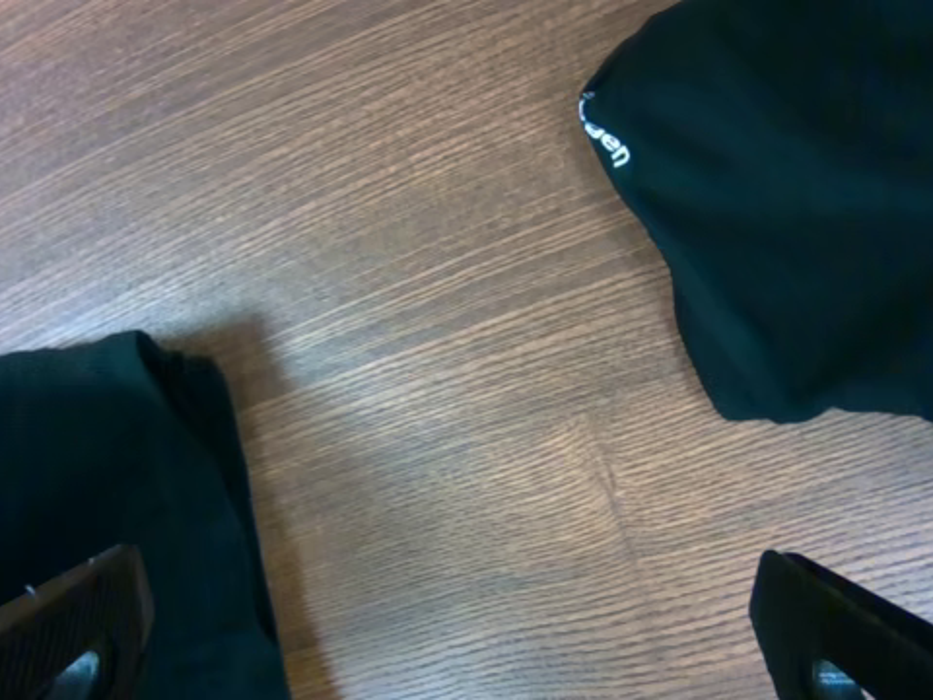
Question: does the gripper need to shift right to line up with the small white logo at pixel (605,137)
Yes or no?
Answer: yes

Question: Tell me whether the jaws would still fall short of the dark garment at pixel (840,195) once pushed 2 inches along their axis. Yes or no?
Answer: yes

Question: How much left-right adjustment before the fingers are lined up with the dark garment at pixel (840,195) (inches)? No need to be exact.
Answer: right by 5 inches

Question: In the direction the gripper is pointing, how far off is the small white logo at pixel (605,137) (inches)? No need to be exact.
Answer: 6 inches

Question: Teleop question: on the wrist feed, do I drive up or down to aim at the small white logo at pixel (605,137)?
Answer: up

